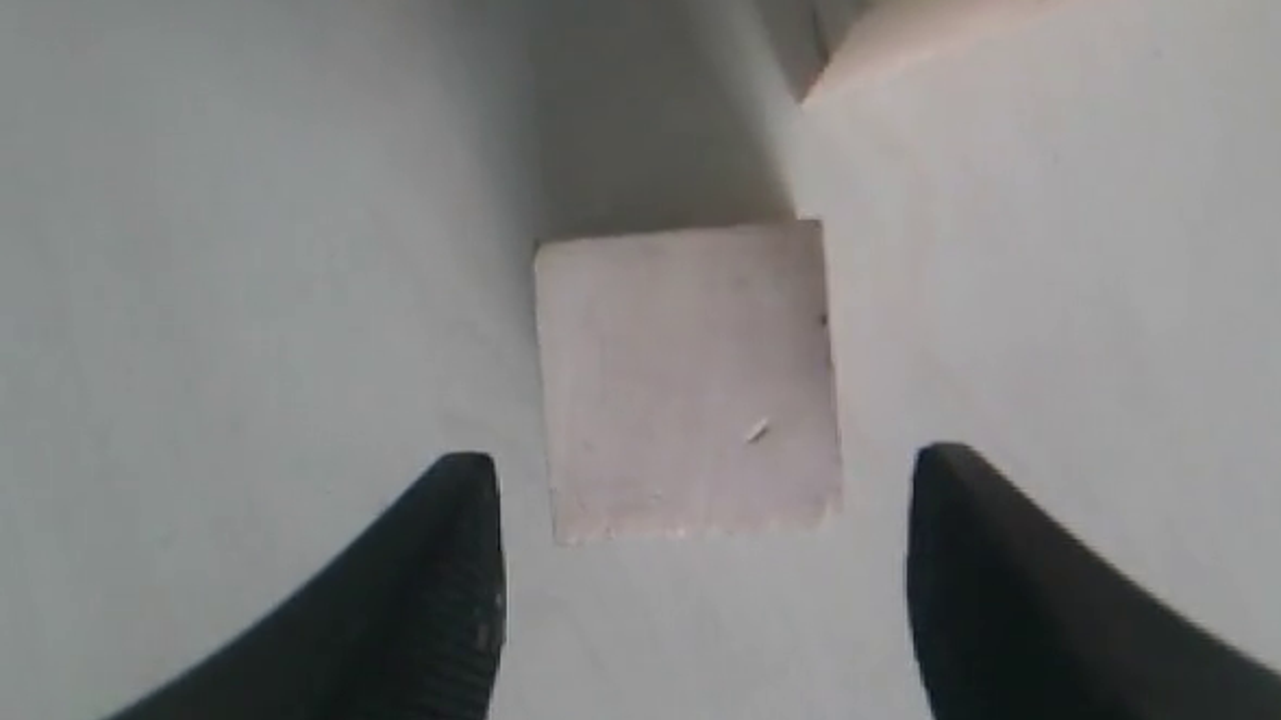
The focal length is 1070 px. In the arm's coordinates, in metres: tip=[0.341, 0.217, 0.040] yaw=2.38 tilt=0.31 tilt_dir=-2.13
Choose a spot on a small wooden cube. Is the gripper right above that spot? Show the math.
Small wooden cube: pixel (690, 381)
Where the gripper would land: (712, 477)
Offset right in the picture ≈ -0.004 m
Offset up in the picture ≈ 0.013 m
Picture right, in the arm's axes = (cos(yaw), sin(yaw)) = (cos(2.38), sin(2.38)) = (-0.724, 0.690)
Picture up, in the arm's axes = (-sin(yaw), cos(yaw)) = (-0.690, -0.724)
Move = offset right × picture right + offset up × picture up = -0.004 × (-0.724, 0.690) + 0.013 × (-0.690, -0.724) = (-0.006, -0.012) m
Goal = tip + move = (0.341, 0.217) + (-0.006, -0.012) = (0.335, 0.205) m
Distance to move = √((-0.006)² + (-0.012)²) = 0.013 m
Lined up (within 0.02 m)? 0.013 < 0.02, so yes
